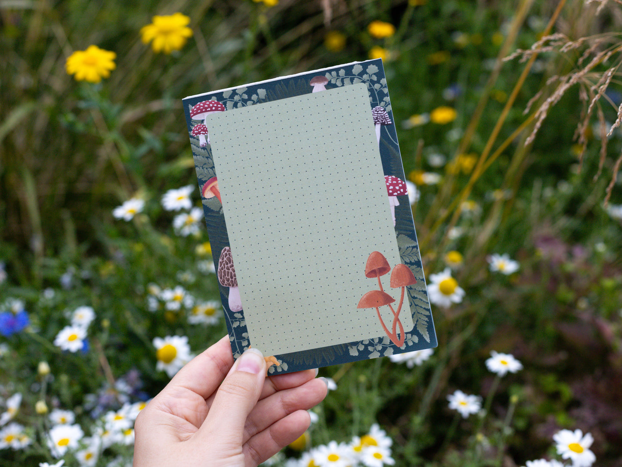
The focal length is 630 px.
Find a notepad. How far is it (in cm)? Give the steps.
Location: (310, 216)
Edge pixels: (273, 79), (348, 359)
Span in pixels = sqrt((348 - 273)**2 + (359 - 79)**2) = 290 px
Actual span ~ 14.8 cm
Distance from the camera = focal length * actual span / span in pixels = 630 * 14.8 / 290 = 32.2 cm
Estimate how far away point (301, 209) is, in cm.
32.5
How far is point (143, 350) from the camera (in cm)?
43.3
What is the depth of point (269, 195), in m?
0.33
